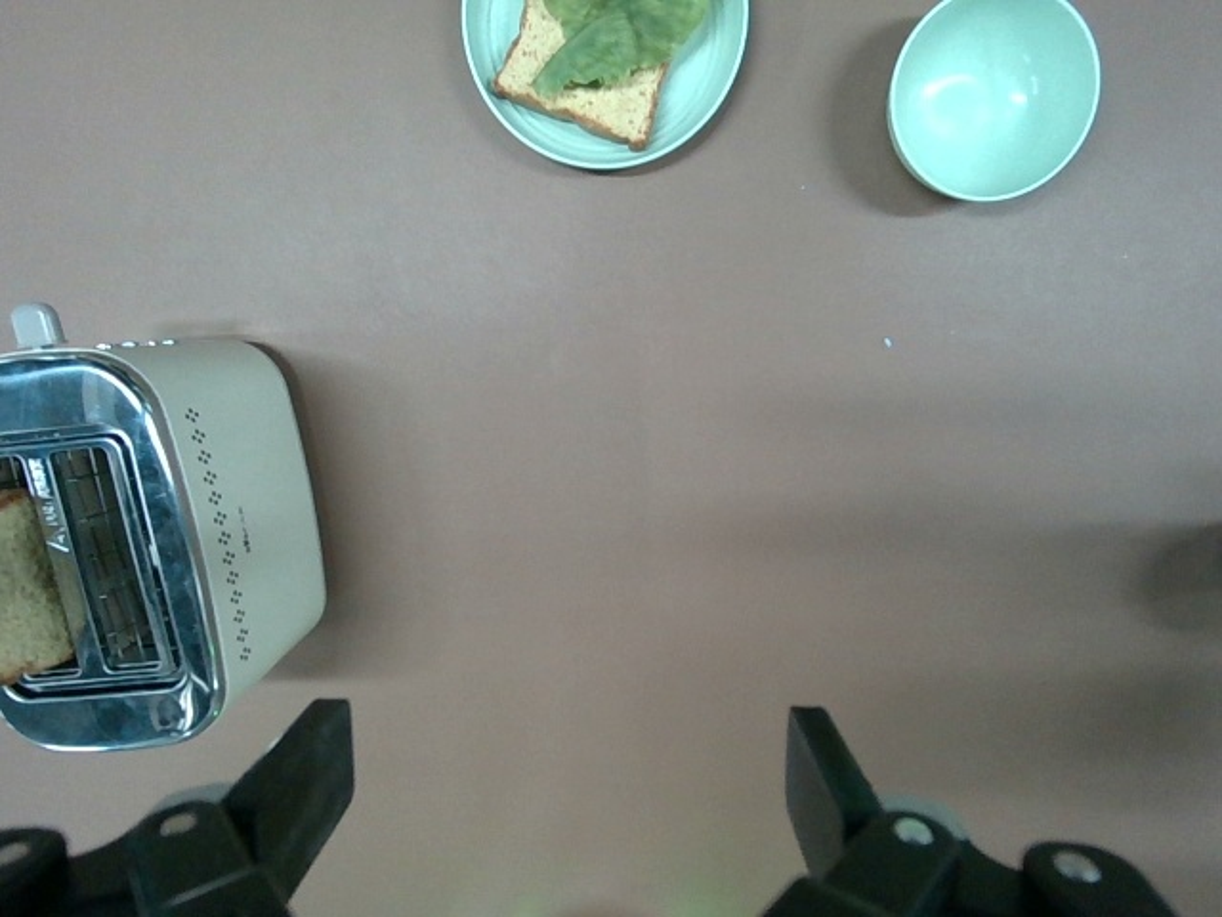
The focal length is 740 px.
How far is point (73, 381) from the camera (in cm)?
41.4
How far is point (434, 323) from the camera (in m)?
0.58
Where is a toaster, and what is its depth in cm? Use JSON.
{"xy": [155, 449], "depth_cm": 42.4}
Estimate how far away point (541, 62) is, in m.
0.51
